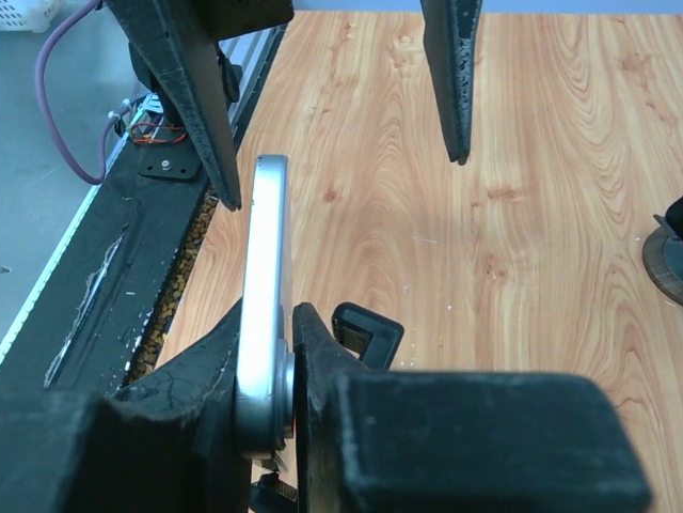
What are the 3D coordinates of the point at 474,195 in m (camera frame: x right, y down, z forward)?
(0.129, -0.060, 0.465)

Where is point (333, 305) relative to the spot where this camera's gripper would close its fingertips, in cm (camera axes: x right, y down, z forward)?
(1.3, 2.5, 25.5)

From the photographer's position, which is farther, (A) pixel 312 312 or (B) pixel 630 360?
(B) pixel 630 360

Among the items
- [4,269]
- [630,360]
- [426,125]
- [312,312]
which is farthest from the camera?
[426,125]

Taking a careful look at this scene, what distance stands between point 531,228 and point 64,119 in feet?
1.843

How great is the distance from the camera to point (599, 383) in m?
0.363

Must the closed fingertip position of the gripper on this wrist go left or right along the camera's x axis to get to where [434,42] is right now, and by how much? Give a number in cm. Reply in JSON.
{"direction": "right", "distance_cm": 5.4}

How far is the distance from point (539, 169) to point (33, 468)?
513 mm

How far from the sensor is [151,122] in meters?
0.536

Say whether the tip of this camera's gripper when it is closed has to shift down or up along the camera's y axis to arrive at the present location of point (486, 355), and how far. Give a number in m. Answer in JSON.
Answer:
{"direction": "down", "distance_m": 0.061}

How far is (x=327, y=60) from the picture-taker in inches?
23.44

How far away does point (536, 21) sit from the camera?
62.1 centimetres

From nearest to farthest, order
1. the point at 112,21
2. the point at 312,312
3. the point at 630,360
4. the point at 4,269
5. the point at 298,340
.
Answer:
the point at 298,340
the point at 312,312
the point at 630,360
the point at 4,269
the point at 112,21

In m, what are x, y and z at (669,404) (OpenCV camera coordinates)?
(0.236, 0.107, 0.354)

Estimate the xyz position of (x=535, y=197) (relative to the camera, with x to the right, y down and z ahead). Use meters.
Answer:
(0.186, -0.057, 0.462)

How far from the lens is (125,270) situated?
42.7 cm

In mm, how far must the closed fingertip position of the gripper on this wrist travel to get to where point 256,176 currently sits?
55

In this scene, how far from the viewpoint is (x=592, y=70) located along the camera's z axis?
1.844ft

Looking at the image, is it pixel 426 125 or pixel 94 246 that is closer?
pixel 94 246

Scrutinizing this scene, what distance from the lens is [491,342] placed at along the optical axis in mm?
383

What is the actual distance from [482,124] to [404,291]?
0.752 feet

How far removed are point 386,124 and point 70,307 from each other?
381mm

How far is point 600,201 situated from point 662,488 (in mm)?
247

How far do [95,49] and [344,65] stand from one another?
0.371 metres

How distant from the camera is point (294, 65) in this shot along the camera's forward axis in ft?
1.946

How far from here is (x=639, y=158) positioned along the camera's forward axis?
48.5 cm
